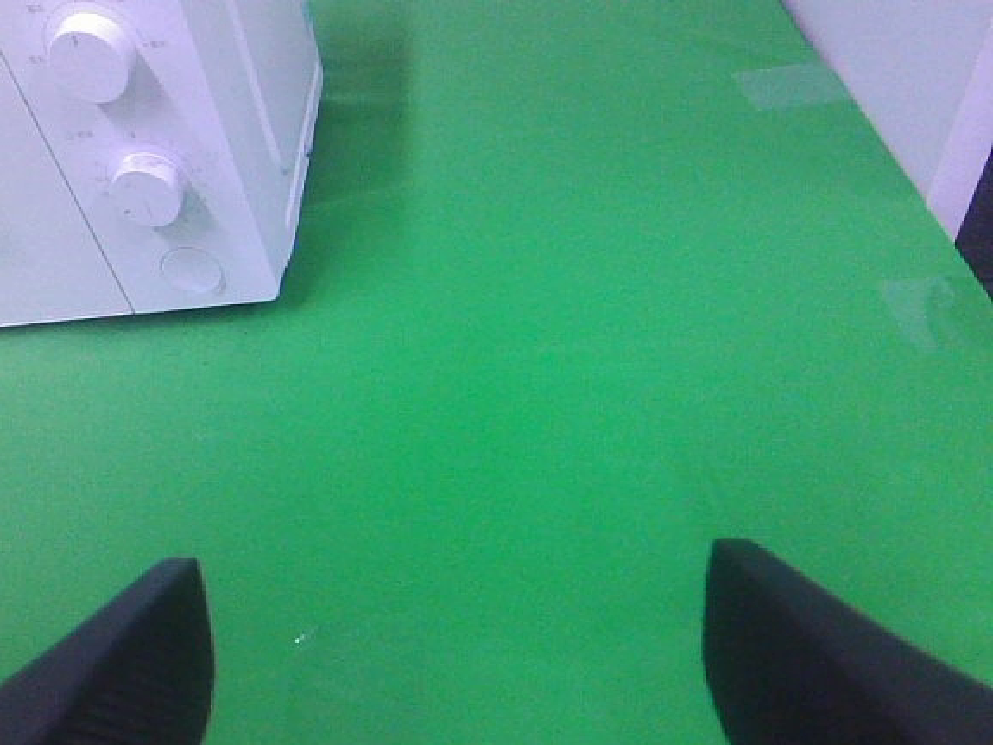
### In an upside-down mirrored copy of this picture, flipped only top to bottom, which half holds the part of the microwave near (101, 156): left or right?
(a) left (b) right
a

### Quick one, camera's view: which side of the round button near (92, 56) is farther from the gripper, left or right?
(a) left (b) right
a

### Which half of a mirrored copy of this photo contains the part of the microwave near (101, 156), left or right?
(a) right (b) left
a

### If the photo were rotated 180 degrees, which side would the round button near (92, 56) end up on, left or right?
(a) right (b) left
a

